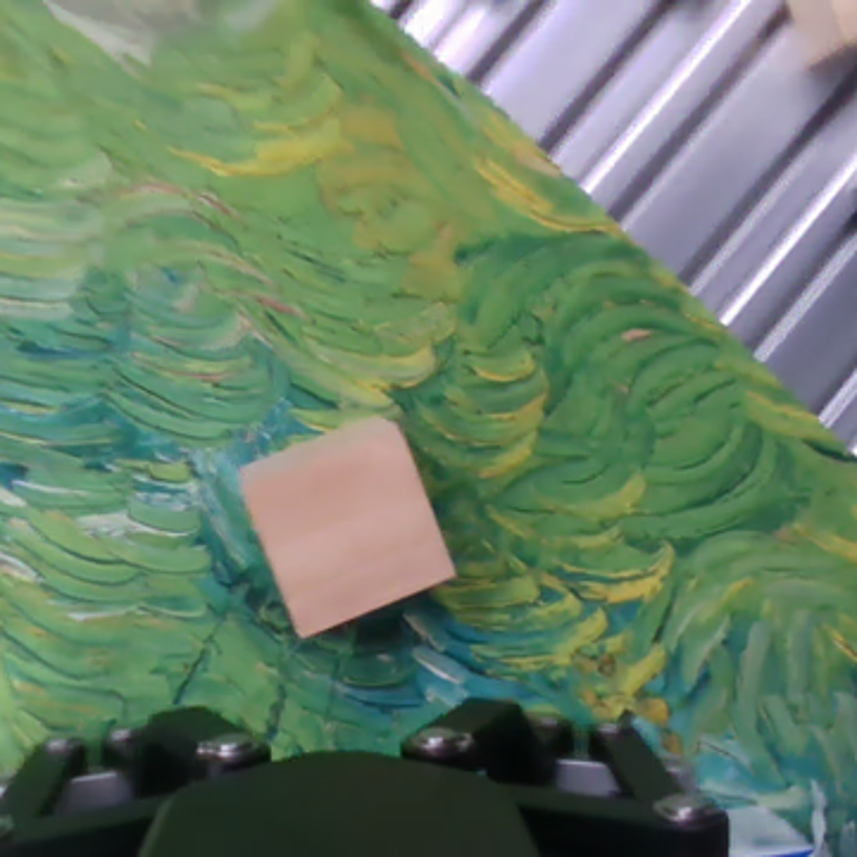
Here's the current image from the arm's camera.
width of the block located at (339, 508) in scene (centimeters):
6
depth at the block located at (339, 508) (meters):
0.38
